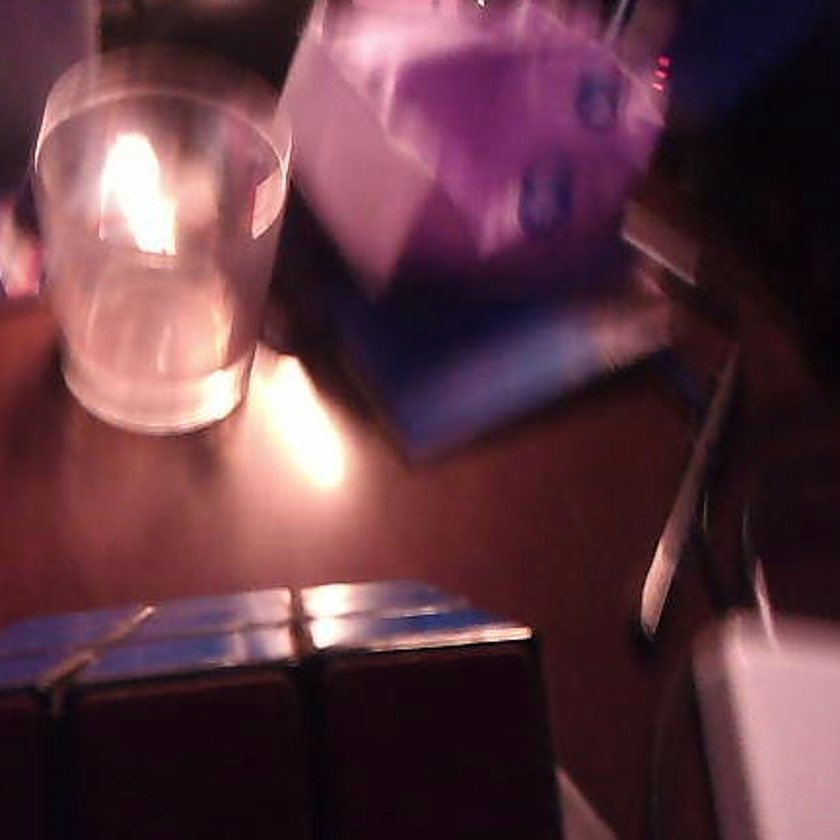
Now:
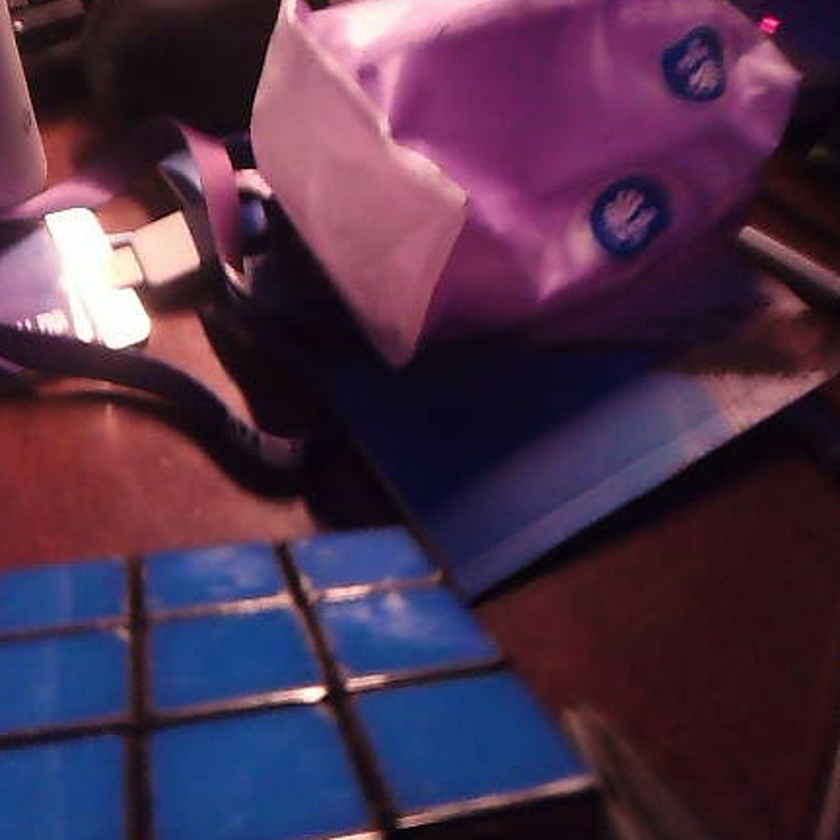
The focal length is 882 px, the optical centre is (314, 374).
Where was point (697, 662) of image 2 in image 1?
[568, 515]
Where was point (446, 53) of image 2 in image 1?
[427, 77]
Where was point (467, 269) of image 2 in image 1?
[432, 228]
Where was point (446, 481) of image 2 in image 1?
[402, 385]
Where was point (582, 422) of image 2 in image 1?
[500, 354]
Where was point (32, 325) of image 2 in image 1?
hidden
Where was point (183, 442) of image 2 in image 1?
hidden
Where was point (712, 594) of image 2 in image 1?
[582, 474]
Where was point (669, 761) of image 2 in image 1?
[545, 572]
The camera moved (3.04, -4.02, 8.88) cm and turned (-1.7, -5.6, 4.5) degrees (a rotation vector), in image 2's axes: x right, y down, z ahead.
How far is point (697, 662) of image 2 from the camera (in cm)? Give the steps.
In image 1: (568, 515)
Lens distortion: small
Corrected for the turn = (568, 515) rotated by (1.7, 5.6, -4.5) degrees = (673, 468)
Disparity in y = 468 - 662 = -194 px
Pixels from centre = 468 - 374 = 94 px
Depth = (focal length * move down - pixels from centre * move ahead) / disparity = (882 * (-4.02) - 94 * 8.88) / (-194) = (-3545.64 - 834.72) / (-194) = -4380.36 / (-194) = 22.6 cm
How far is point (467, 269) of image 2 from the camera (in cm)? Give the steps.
In image 1: (432, 228)
Lens distortion: small
Corrected for the turn = (432, 228) rotated by (1.7, 5.6, -4.5) degrees = (509, 186)
Disparity in y = 186 - 269 = -83 px
Pixels from centre = 186 - 374 = -188 px
Depth = (focal length * move down - pixels from centre * move ahead) / disparity = (882 * (-4.02) - (-188) * 8.88) / (-83) = (-3545.64 - (-1669.44)) / (-83) = -1876.2 / (-83) = 22.6 cm
